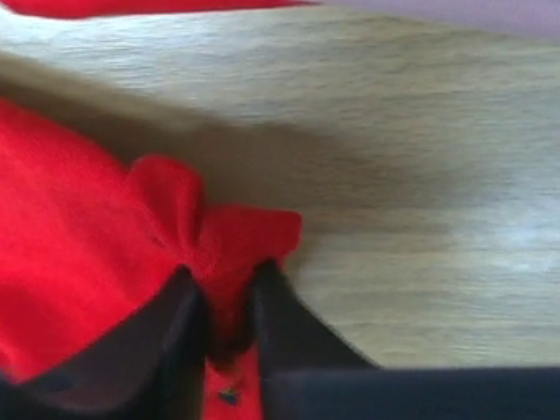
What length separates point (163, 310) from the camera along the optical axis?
105 mm

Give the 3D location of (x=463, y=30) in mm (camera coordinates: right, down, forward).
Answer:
(46, -45, 159)

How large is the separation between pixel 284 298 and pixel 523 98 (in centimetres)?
9.1

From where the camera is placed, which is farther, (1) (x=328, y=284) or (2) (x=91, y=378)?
(1) (x=328, y=284)

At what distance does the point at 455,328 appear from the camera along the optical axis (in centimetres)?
18.7

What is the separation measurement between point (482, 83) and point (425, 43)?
0.018 metres

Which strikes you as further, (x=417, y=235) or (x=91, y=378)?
(x=417, y=235)

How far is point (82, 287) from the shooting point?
20.1 cm

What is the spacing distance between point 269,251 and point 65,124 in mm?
86

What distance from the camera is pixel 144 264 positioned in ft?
0.642

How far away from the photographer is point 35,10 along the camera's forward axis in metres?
0.170

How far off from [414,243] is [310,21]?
6.7 centimetres

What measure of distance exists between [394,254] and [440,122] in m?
0.040

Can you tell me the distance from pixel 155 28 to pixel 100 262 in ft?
0.240

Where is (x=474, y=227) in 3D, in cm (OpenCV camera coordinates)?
(5.3, 0.4, 17.6)

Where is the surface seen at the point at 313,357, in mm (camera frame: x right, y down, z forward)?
(4, 19, 85)

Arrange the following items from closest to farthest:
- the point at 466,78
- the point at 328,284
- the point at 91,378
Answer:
1. the point at 91,378
2. the point at 466,78
3. the point at 328,284

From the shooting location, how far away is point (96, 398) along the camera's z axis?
67mm

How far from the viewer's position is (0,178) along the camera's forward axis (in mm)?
188

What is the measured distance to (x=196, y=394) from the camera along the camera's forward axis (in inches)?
4.44

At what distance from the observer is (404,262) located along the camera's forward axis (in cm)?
18.3

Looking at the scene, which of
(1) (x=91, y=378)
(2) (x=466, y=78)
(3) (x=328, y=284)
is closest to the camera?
(1) (x=91, y=378)

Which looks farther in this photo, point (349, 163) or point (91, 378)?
point (349, 163)
